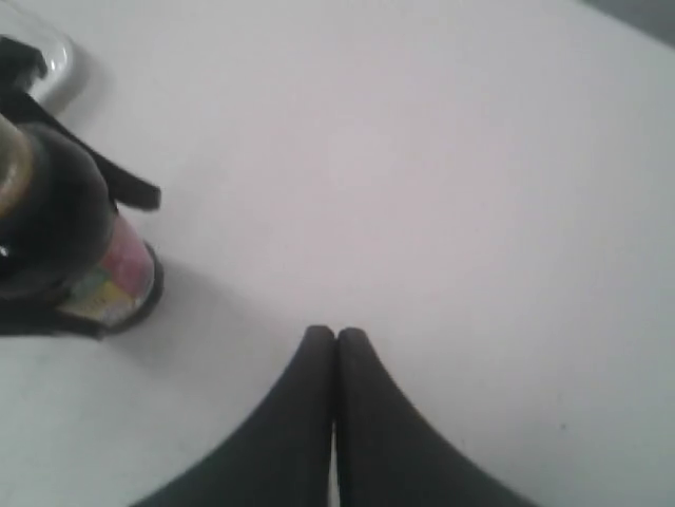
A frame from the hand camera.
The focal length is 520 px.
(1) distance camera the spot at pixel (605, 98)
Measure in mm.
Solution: Relative to the camera, the spot at pixel (605, 98) sits at a depth of 412mm.
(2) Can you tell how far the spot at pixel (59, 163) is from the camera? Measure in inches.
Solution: The range from the camera to the spot at pixel (59, 163) is 6.8in.
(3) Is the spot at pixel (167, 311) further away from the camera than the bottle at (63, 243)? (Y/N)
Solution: Y
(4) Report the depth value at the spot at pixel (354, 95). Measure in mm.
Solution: Along the camera's viewing axis, the spot at pixel (354, 95) is 387mm out.
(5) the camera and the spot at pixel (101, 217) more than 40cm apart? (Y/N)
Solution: N
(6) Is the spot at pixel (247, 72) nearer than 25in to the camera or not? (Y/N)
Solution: Y
